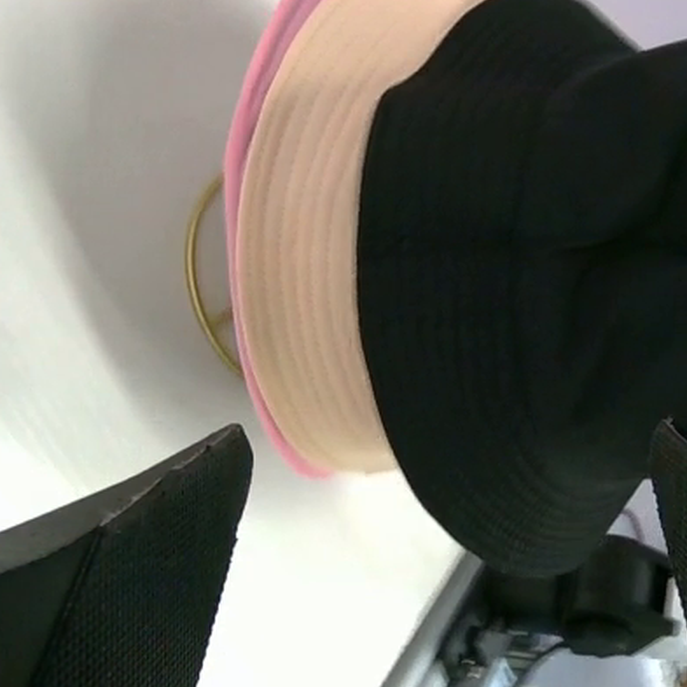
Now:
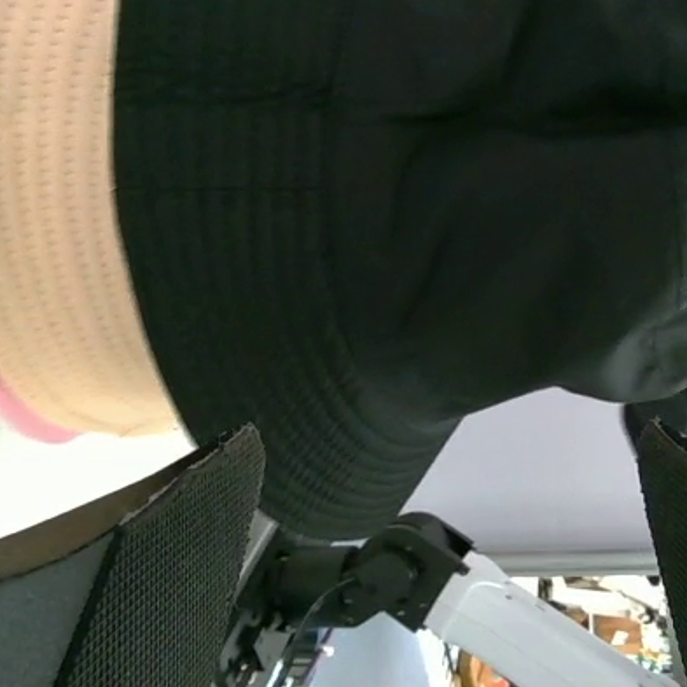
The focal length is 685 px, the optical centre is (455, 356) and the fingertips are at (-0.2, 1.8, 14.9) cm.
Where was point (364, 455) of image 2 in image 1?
[553, 510]
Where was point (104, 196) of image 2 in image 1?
[350, 312]
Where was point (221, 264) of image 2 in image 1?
[437, 366]
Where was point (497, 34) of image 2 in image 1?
[650, 171]
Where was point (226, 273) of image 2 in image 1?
[441, 373]
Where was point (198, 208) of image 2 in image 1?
[416, 332]
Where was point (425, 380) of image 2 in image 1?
[601, 454]
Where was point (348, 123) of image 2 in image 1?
[528, 258]
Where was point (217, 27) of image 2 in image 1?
[428, 194]
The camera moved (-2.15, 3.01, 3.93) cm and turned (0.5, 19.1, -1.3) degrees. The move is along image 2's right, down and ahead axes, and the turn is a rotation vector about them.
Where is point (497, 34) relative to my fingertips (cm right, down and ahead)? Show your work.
In image 1: (650, 171)
Lens distortion: small
Corrected for the turn = (650, 171) rotated by (-0.5, -19.1, 1.3) degrees = (420, 186)
Disparity in y = 186 - 34 = 152 px
Pixels from centre = 186 - 356 = -170 px
Depth = (focal length · move down - pixels from centre · move ahead) / disparity = (685 · 3.01 - (-170) · 3.93) / 152 = (2061.85 - (-668.1)) / 152 = 2729.95 / 152 = 18.0 cm
Right of the camera = (x - centre x) · depth / focal length = (497 - 455) · 18.0 / 685 = 1.1 cm
Down from the camera = (y - centre y) · depth / focal length = (34 - 356) · 18.0 / 685 = -8.5 cm
From the fingertips = (right, down, depth) - fingertips = (1.1, -8.5, 18.0) - (-0.2, 1.8, 14.9) = (1.3, -10.3, 3.1) cm
Between the fingers? no
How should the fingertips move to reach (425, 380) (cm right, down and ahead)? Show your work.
In image 1: (601, 454)
Lens distortion: small
Corrected for the turn = (601, 454) rotated by (-0.5, -19.1, 1.3) degrees = (368, 459)
Disparity in y = 459 - 380 = 79 px
Pixels from centre = 459 - 356 = 103 px
Depth = (focal length · move down - pixels from centre · move ahead) / disparity = (685 · 3.01 - 103 · 3.93) / 79 = (2061.85 - 404.79) / 79 = 1657.06 / 79 = 21.0 cm
Right of the camera = (x - centre x) · depth / focal length = (425 - 455) · 21.0 / 685 = -0.9 cm
Down from the camera = (y - centre y) · depth / focal length = (380 - 356) · 21.0 / 685 = 0.7 cm
From the fingertips = (right, down, depth) - fingertips = (-0.9, 0.7, 21.0) - (-0.2, 1.8, 14.9) = (-0.7, -1.1, 6.1) cm
Between the fingers? no
